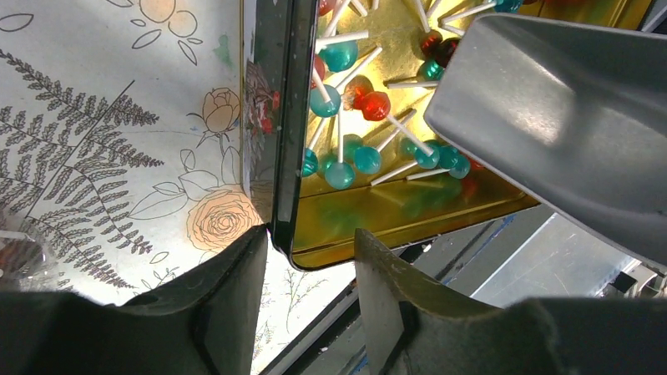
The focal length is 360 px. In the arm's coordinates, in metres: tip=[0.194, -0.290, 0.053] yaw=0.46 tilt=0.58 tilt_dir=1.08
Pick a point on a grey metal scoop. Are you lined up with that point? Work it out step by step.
Grey metal scoop: at (548, 105)
Going straight down, the gripper lands at: (271, 189)
Offset right in the image ≈ 0.109 m
Offset up in the image ≈ 0.044 m
Image right, in the arm's axes = (cos(yaw), sin(yaw)) = (cos(0.46), sin(0.46)) = (0.896, 0.444)
Image up, in the arm's axes = (-sin(yaw), cos(yaw)) = (-0.444, 0.896)
Move = offset right * image right + offset up * image up = 0.109 * (0.896, 0.444) + 0.044 * (-0.444, 0.896) = (0.078, 0.088) m
Goal = tip + move = (0.194, -0.290) + (0.078, 0.088) = (0.272, -0.202) m
Distance to move = sqrt(0.078^2 + 0.088^2) = 0.118 m
Lined up (within 0.02 m)? 0.118 >= 0.02, so no
